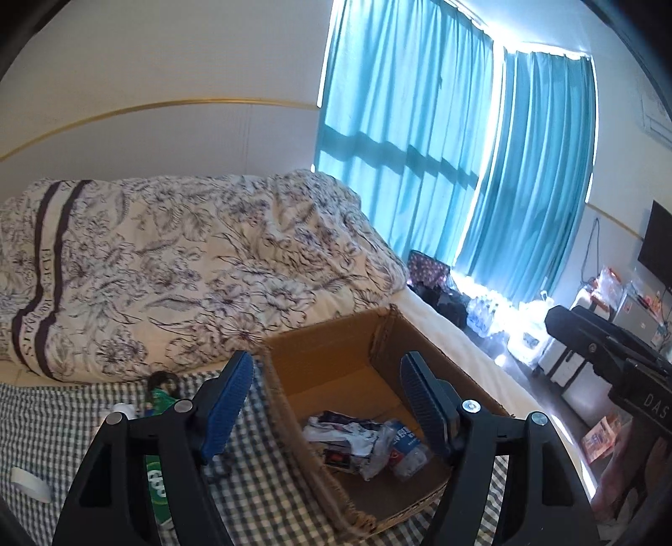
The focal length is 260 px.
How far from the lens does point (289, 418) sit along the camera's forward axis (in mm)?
247

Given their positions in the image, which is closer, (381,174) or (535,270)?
(381,174)

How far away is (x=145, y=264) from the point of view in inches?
20.68

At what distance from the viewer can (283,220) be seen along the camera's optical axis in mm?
648

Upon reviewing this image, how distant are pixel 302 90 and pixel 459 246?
6.178 ft

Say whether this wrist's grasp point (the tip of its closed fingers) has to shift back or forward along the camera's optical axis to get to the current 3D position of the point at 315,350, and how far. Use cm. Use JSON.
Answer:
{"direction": "forward", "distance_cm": 25.3}

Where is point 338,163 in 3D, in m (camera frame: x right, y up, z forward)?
(0.072, 0.688, 1.313)

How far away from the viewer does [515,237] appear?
169.8 cm

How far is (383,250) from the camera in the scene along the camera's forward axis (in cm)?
70.1

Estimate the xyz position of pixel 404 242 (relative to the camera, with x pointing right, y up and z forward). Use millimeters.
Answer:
(577, 333, 1825)

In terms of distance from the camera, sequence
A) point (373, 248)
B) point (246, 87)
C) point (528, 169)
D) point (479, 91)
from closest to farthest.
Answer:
point (373, 248), point (246, 87), point (479, 91), point (528, 169)

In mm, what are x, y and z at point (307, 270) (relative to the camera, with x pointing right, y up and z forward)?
(-42, 40, 589)

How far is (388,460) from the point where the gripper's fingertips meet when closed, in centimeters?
26.0

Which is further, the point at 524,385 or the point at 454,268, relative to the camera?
the point at 454,268

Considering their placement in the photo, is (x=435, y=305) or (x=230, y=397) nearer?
(x=230, y=397)

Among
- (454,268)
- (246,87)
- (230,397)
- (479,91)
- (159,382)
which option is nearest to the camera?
(230,397)

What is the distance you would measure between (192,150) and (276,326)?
91.2cm

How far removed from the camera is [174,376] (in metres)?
0.377

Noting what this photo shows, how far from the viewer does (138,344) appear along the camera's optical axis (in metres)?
0.383

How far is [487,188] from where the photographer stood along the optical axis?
1805 millimetres

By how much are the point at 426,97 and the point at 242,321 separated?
1712mm

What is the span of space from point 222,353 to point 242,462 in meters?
0.211

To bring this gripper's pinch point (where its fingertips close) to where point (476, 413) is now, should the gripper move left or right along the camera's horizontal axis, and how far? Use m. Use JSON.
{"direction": "right", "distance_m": 0.052}

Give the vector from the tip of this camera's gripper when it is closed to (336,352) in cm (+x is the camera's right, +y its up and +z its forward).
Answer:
(1.8, -6.9, 28.4)

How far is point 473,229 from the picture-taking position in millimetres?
2027

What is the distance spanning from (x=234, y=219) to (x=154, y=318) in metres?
0.332

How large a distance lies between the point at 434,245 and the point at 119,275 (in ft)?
7.003
